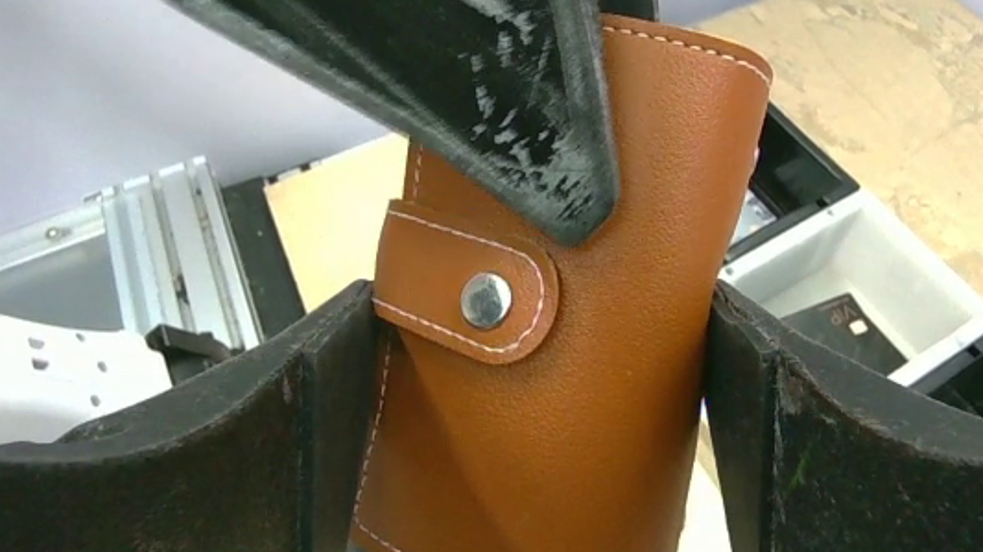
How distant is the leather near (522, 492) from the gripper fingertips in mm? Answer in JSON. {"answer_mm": 43}
